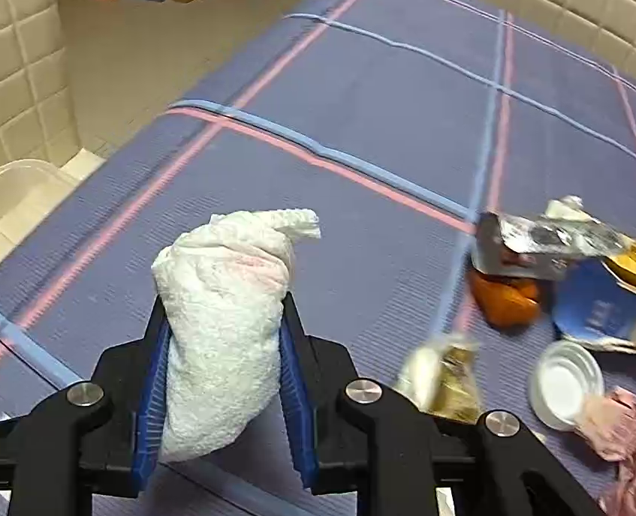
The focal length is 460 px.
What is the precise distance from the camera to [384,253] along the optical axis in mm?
221

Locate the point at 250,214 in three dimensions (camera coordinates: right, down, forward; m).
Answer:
(-0.018, -0.012, 0.125)

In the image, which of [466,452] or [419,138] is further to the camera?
[419,138]

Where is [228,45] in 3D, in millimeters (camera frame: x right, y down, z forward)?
(-348, -873, 1730)

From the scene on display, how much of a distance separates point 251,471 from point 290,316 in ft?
0.25

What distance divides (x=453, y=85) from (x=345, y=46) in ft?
0.30

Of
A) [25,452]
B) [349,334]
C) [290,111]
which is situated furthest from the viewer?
[290,111]

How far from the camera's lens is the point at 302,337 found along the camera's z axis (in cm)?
10.1

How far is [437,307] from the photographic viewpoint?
0.21 meters

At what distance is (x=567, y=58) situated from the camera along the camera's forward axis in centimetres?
42.5

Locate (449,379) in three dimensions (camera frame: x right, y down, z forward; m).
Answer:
(0.048, 0.044, 0.156)

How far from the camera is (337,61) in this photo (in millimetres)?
318

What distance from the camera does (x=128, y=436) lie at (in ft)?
0.23

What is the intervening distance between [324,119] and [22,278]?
0.19 m

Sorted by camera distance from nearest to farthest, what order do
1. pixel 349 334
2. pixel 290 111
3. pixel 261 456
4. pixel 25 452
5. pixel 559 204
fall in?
pixel 25 452 → pixel 261 456 → pixel 349 334 → pixel 559 204 → pixel 290 111

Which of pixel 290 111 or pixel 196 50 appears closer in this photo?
pixel 290 111

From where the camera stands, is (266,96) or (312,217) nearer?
(312,217)

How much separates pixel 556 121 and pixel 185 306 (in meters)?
0.34

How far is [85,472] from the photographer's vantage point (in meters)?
0.06

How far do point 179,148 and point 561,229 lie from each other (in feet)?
0.65

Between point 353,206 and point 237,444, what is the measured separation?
0.13 metres

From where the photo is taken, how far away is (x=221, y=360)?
0.326ft

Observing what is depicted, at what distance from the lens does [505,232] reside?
0.19 metres
